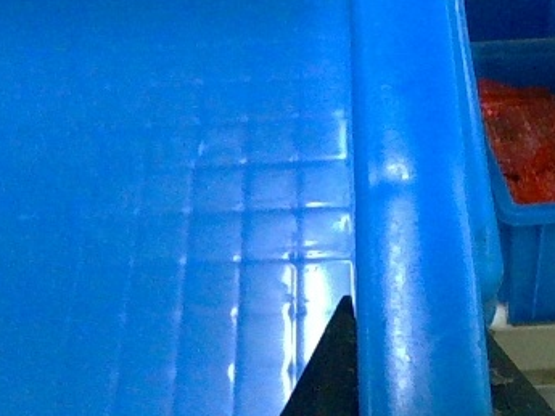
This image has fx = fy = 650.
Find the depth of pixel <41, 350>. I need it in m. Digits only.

0.25

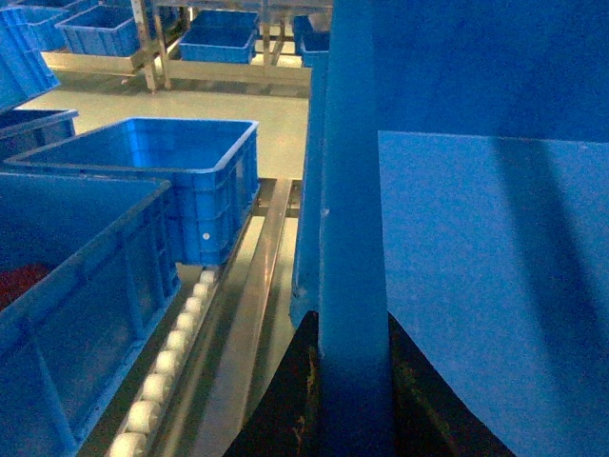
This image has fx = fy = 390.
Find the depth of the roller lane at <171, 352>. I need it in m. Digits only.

0.46

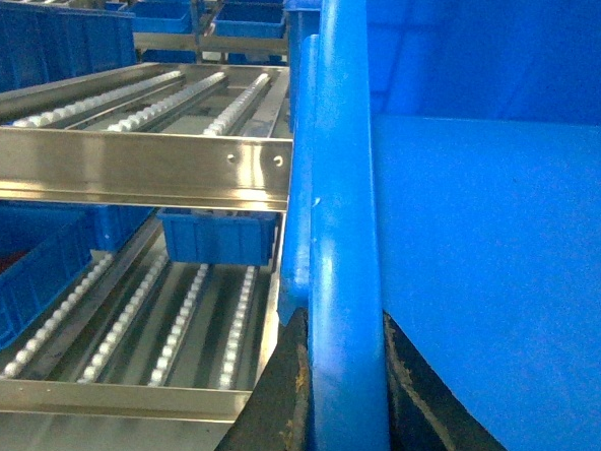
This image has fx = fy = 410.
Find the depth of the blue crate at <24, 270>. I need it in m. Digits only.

0.94

